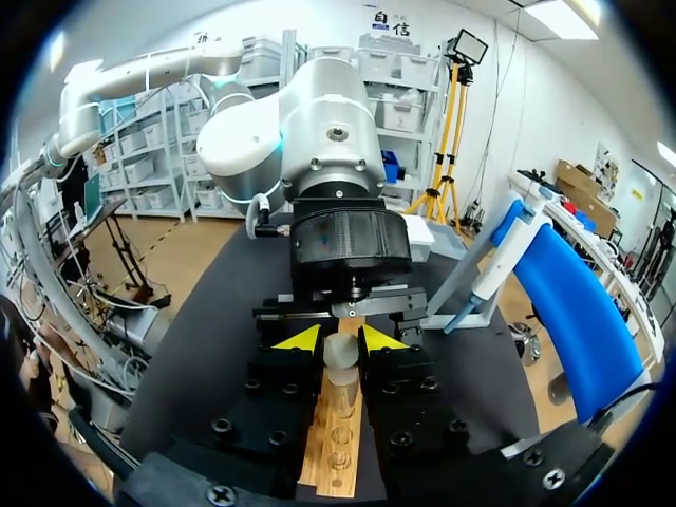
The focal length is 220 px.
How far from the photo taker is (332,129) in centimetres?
16.2

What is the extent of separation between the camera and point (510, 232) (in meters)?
0.182

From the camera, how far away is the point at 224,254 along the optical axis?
526 millimetres

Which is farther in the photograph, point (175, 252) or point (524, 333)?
point (175, 252)

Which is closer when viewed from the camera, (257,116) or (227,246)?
(257,116)

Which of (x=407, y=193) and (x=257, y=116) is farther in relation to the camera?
(x=407, y=193)

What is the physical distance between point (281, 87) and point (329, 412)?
1873 mm

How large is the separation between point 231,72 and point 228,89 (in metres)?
0.098

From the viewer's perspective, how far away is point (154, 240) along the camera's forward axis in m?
1.811

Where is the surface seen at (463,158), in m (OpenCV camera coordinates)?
(1.298, -0.949, 2.014)

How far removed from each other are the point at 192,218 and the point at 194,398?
8.359ft

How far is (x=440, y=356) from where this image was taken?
323 mm

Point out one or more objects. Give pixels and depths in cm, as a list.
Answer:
- pipette (495, 265): 20.0 cm

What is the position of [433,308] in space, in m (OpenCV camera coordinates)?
(0.155, 0.105, 0.347)

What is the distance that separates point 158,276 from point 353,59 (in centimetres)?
237.8

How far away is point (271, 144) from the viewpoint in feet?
0.688

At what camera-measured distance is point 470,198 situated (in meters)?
2.260

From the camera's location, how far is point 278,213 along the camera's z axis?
706mm
